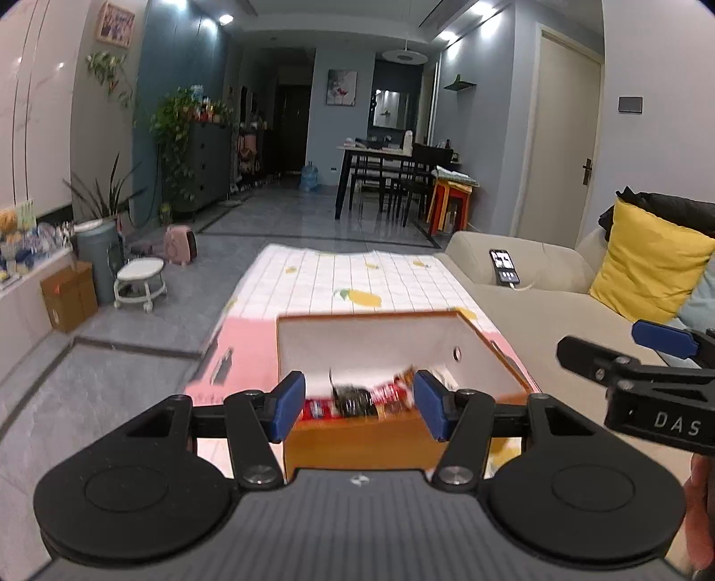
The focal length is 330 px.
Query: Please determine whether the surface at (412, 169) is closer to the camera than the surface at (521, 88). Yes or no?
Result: no
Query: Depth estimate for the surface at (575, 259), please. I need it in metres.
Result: 1.14 metres
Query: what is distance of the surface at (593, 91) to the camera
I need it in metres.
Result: 1.98 metres
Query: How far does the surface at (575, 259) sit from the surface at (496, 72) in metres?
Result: 2.10 metres
